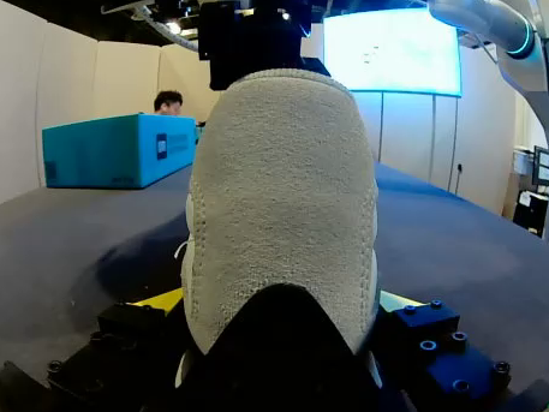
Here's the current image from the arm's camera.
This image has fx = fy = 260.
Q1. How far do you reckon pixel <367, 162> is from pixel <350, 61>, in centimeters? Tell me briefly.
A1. As the crow flies, pixel <367, 162> to pixel <350, 61> is 193 centimeters.

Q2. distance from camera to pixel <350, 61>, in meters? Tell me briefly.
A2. The distance from the camera to pixel <350, 61> is 1.62 meters.

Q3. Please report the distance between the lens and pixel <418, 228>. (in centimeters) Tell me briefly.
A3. Pixel <418, 228> is at a depth of 28 centimeters.

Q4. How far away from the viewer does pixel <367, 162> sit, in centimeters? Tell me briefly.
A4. The distance between the lens and pixel <367, 162> is 10 centimeters.

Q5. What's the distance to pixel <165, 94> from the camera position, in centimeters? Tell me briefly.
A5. Pixel <165, 94> lies at roughly 171 centimeters from the camera.

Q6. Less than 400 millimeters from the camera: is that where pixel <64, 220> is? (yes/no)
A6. yes

